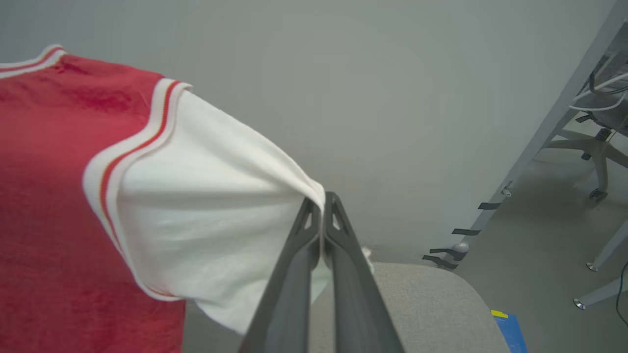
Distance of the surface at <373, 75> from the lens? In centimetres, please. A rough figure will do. about 38 centimetres
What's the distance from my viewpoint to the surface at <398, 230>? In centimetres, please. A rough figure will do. about 61 centimetres
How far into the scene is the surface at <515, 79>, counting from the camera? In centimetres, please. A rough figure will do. about 39 centimetres
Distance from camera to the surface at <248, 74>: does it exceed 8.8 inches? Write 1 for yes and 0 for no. 1
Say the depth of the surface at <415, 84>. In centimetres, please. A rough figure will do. about 38 centimetres
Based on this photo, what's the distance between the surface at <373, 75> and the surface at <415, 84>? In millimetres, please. about 71 millimetres
